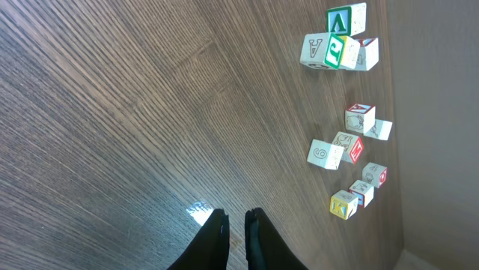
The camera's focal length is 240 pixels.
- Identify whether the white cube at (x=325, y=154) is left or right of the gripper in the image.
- Right.
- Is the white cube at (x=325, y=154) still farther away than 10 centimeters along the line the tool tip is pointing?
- Yes.
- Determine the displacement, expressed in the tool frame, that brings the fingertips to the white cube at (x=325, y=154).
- 10.3 centimeters to the right, then 7.7 centimeters down, then 18.2 centimeters forward.
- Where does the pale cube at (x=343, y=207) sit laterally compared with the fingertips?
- 15.8 centimeters to the right.
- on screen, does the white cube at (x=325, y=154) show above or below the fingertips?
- Above.
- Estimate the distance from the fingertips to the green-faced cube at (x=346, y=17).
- 25.0 centimeters.
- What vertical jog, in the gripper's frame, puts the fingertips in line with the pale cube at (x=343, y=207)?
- 18.9 centimeters down.
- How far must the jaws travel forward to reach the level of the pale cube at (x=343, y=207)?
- 21.4 centimeters.
